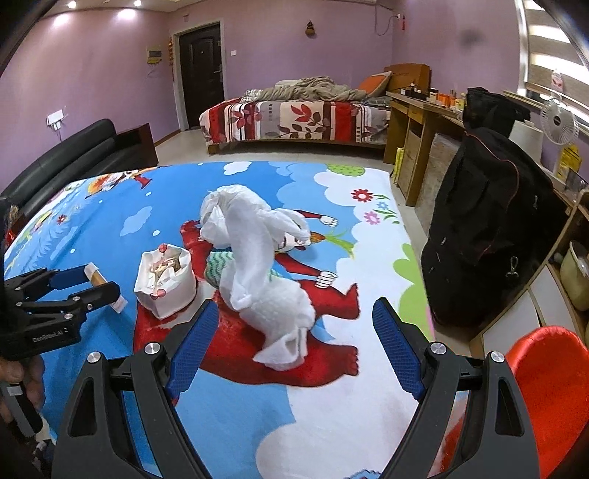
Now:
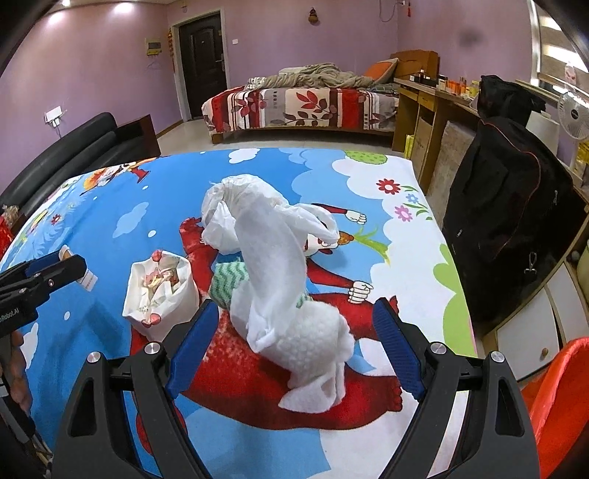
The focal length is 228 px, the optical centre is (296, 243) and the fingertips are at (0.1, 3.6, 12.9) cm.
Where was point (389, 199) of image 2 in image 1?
[361, 206]
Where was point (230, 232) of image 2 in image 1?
[223, 230]
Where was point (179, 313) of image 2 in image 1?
[180, 290]
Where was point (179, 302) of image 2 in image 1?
[180, 281]
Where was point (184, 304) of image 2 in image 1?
[184, 284]
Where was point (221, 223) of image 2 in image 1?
[216, 222]
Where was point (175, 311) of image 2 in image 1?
[177, 288]
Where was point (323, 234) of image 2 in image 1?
[296, 233]
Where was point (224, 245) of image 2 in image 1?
[218, 240]
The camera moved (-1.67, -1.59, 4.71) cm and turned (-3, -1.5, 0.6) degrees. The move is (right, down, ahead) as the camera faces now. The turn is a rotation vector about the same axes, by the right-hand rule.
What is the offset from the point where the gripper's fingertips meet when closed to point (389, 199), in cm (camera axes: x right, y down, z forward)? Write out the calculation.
In image 1: (361, 206)
Lens distortion: too large to triangulate
Depth by eye ~ 27.3 cm
Right of the camera ~ 12.0 cm
Down from the camera ~ -5.6 cm
From the fingertips = (right, down, depth) - fingertips = (12.0, -5.6, 27.3) - (0.1, 3.6, 12.9) = (11.9, -9.2, 14.4) cm
Is that point where the fingertips would close? no
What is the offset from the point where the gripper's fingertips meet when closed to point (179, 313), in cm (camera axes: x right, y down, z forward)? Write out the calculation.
In image 1: (180, 290)
Lens distortion: large, but it has little effect on this depth
Corrected for the turn = (180, 290) rotated by (3, 1.5, -0.6) degrees = (189, 278)
Parallax in y = 278 - 313 = -35 px
Pixels from centre = 278 - 243 = 35 px
Depth = (focal length * move down - pixels from centre * move ahead) / parallax = (228 * (-1.59) - 35 * 4.71) / (-35) = (-362.52 - 164.85) / (-35) = -527.37 / (-35) = 15.1 cm
Right of the camera ~ -9.0 cm
Down from the camera ~ 5.3 cm
From the fingertips = (right, down, depth) - fingertips = (-9.0, 5.3, 15.1) - (0.1, 3.6, 12.9) = (-9.1, 1.7, 2.2) cm
Is that point where the fingertips would close? no
